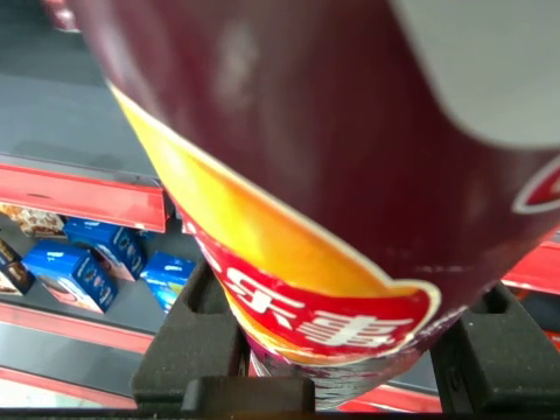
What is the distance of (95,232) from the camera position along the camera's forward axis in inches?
26.18

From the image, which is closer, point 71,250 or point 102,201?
point 102,201

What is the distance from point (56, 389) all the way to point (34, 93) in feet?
3.04

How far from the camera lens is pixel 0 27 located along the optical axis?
1.790ft

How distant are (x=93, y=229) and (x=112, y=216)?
0.35m

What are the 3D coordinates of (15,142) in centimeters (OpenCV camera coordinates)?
(-25.9, -6.6, 39.4)

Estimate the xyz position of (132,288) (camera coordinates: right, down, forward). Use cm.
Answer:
(-27.3, 14.7, 73.3)

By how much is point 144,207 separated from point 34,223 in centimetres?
51.6

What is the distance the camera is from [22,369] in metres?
1.08

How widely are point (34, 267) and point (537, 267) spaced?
699 mm

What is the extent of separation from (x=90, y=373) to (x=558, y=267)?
3.661ft

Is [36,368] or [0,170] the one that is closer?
[0,170]

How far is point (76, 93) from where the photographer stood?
1.429 ft

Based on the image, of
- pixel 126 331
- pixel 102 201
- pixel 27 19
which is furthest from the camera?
pixel 126 331

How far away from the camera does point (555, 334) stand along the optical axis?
547 millimetres

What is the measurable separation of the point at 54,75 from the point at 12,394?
1.04m

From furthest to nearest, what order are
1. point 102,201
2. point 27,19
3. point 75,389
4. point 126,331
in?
point 75,389 → point 126,331 → point 27,19 → point 102,201

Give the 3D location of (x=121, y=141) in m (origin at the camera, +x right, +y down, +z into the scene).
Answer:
(-0.152, -0.066, 0.380)

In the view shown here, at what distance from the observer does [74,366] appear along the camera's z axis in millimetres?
1059

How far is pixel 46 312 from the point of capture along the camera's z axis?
0.73 meters

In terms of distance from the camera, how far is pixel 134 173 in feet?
1.15

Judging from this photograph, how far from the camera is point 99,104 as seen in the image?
420 millimetres
